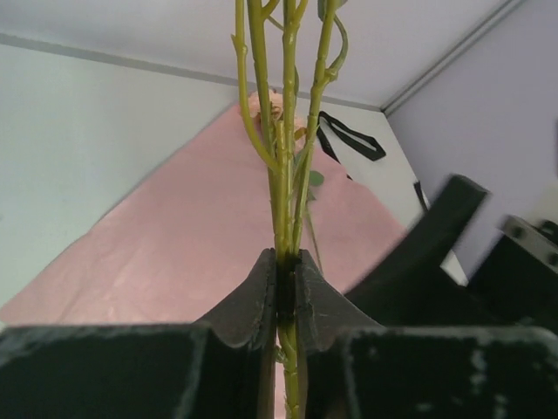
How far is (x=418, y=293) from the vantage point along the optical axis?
0.20 m

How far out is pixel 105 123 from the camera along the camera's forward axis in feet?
1.74

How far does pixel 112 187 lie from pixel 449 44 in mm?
810

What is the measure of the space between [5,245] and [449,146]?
92.1cm

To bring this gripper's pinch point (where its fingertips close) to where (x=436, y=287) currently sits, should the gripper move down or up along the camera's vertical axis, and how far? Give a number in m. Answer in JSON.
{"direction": "down", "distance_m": 0.026}

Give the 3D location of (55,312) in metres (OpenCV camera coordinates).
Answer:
(-0.232, 0.106, 0.392)

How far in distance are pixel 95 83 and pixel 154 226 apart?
0.774ft

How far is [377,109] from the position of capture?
40.64 inches

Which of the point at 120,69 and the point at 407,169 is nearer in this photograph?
the point at 120,69

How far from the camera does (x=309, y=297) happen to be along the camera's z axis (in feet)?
0.30

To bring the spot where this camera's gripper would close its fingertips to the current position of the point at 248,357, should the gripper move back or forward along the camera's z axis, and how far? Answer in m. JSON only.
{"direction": "back", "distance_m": 0.105}

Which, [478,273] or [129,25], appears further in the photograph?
[129,25]

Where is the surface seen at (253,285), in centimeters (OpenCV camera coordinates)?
(-0.7, 2.0, 10.2)

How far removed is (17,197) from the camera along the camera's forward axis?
0.42 meters

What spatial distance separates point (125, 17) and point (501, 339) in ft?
2.04

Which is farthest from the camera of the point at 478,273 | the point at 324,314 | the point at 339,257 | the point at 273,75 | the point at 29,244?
the point at 273,75

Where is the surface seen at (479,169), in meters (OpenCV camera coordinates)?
(0.482, -0.095, 0.884)

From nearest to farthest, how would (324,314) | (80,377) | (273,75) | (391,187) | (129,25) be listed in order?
1. (80,377)
2. (324,314)
3. (129,25)
4. (273,75)
5. (391,187)

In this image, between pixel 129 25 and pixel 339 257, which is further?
pixel 339 257

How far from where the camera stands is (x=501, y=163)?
0.84 meters

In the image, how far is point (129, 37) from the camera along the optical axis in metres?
0.56

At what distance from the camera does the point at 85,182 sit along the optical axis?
0.47 meters

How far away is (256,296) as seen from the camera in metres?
0.09

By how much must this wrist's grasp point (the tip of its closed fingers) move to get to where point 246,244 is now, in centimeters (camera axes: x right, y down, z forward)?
(-5.2, 3.5, 41.6)

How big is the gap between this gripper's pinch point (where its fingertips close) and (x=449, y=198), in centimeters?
9.9

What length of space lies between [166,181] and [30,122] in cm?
17.7

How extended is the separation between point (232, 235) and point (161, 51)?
32.0 centimetres
